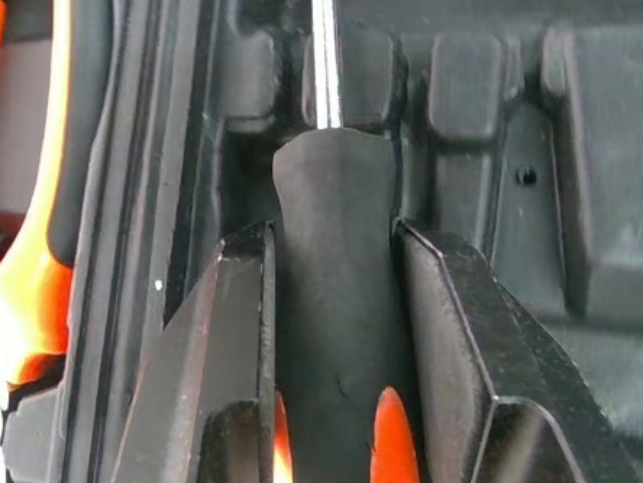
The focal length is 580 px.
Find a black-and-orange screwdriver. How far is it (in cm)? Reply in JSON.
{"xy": [343, 357], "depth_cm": 7.6}
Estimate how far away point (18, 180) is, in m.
0.13
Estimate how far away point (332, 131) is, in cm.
8.8
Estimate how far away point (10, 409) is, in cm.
11.2
